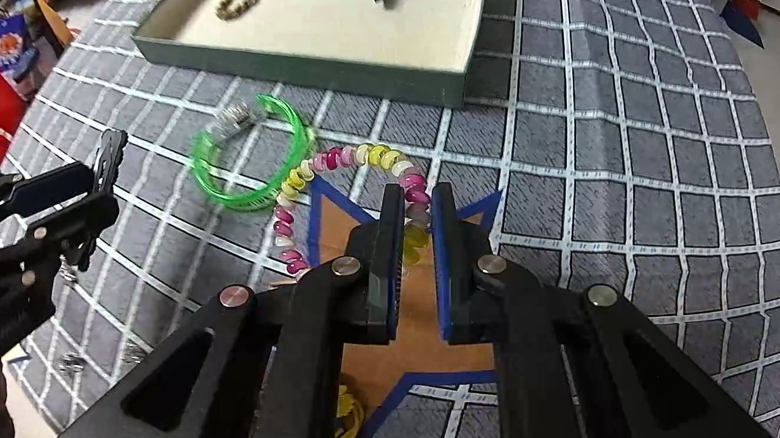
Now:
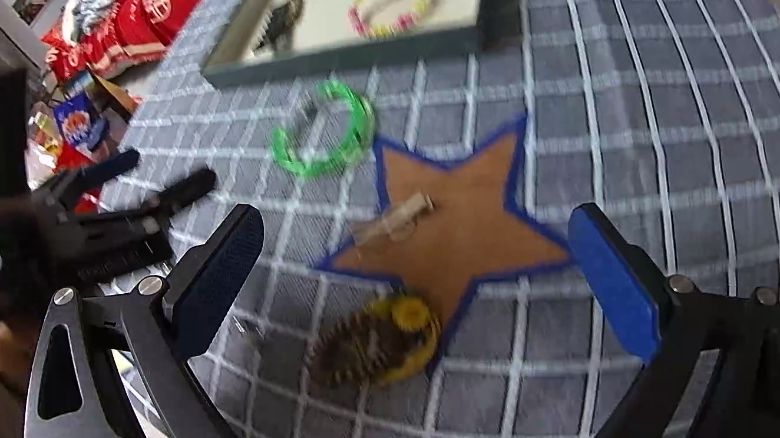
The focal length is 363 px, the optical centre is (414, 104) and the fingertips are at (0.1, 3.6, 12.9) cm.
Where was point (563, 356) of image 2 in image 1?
out of view
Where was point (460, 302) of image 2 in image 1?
[390, 396]
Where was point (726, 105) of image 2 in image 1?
[702, 228]
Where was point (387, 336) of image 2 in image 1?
[304, 415]
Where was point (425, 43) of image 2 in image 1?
[394, 76]
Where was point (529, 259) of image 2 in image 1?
[472, 366]
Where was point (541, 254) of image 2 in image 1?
[486, 364]
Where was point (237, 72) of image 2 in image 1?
[170, 47]
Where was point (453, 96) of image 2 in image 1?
[415, 149]
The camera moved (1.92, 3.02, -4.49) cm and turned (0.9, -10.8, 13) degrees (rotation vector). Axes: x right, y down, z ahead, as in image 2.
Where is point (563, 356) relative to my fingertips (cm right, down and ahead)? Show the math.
In image 1: out of view, so can't triangulate
Estimated depth ≈ 13.5 cm
Right of the camera ≈ 7.3 cm
Down from the camera ≈ 12.3 cm
Offset = (right, down, depth) − fingertips = (7.3, 12.3, 13.5) − (0.1, 3.6, 12.9) = (7.2, 8.7, 0.6) cm
Between the fingers? no
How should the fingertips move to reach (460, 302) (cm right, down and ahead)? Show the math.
In image 1: (390, 396)
Lens distortion: too large to triangulate
Estimated depth ≈ 17.1 cm
Right of the camera ≈ 2.5 cm
Down from the camera ≈ 10.5 cm
Offset = (right, down, depth) − fingertips = (2.5, 10.5, 17.1) − (0.1, 3.6, 12.9) = (2.4, 6.9, 4.2) cm
Between the fingers? no
